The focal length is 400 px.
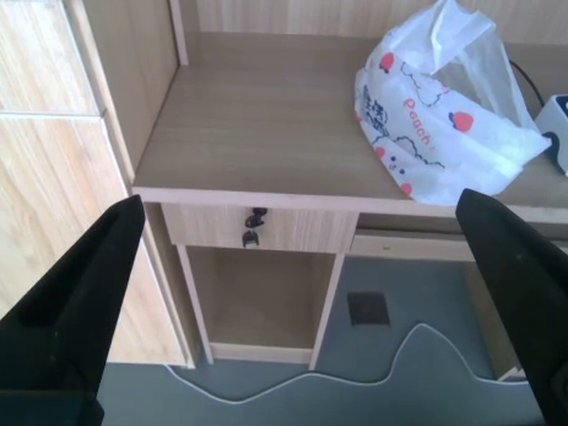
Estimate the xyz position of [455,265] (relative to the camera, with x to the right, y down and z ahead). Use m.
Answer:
(0.492, 0.154, 1.176)

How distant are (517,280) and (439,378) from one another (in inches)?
39.82

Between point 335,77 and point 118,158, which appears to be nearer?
point 118,158

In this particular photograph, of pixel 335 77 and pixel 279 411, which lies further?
pixel 279 411

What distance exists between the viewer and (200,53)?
706mm

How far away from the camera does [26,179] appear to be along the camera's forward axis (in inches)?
19.05

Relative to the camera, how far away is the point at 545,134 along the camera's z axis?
0.574 m

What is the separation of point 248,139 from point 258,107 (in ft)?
0.248

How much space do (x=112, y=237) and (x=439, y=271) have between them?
1.167 meters

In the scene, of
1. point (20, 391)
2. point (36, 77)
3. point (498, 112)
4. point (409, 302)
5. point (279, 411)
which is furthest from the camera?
point (409, 302)

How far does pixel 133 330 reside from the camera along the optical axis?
2.528 ft

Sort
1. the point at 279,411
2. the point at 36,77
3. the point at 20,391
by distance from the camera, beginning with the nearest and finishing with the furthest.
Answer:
the point at 20,391 → the point at 36,77 → the point at 279,411

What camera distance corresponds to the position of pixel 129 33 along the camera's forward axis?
464 millimetres

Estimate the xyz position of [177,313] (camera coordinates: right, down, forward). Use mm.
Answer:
(-200, 191, 740)

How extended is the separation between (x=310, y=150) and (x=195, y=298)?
1.196 ft

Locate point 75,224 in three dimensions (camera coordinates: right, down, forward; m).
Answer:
(-0.290, 0.016, 0.543)

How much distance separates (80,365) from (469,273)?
1213 mm

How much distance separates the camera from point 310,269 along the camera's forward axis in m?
1.012

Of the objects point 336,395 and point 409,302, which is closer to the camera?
point 336,395

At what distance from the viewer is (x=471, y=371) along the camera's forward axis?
3.265ft

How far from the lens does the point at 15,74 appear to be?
15.10 inches

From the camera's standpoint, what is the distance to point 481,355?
1.019 meters

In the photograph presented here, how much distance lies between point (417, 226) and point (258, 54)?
0.399 meters
